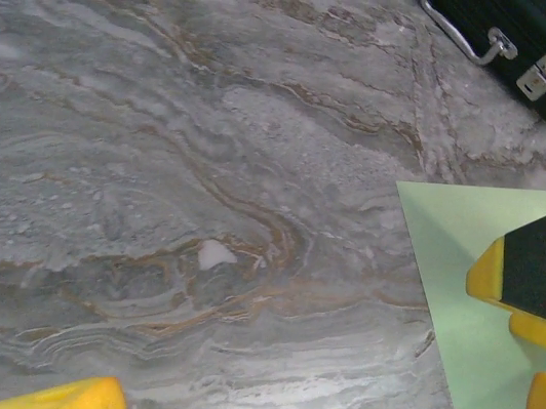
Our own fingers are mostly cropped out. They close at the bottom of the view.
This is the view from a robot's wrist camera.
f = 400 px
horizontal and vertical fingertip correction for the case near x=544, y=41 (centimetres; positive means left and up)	(-21, 8)
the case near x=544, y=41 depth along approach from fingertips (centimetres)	36
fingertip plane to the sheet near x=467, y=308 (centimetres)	18
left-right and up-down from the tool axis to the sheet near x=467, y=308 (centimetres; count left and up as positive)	(-11, -10)
